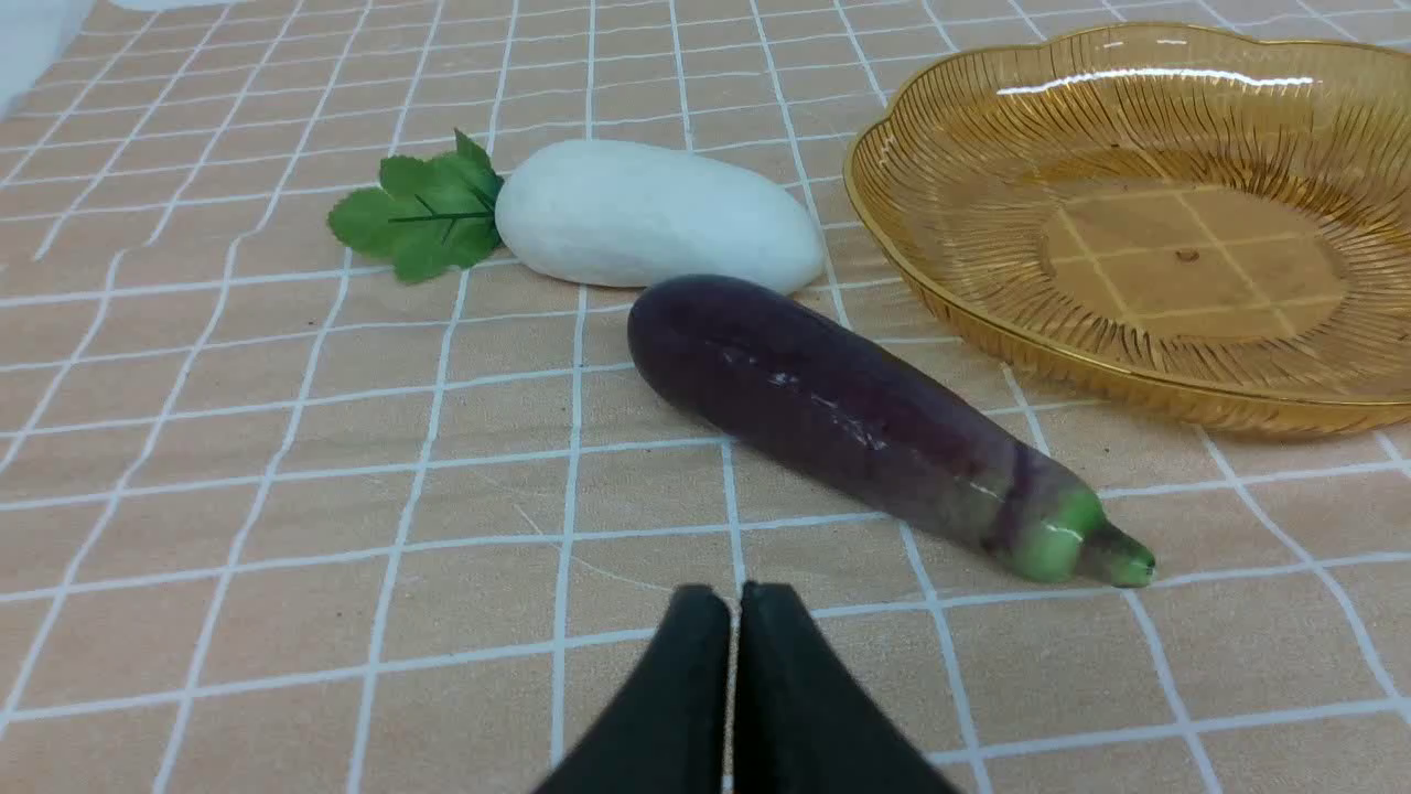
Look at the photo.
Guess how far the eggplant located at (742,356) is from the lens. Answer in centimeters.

28.0 centimeters

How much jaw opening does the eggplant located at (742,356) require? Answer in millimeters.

39 millimeters

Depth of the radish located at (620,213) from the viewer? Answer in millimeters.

346 millimeters

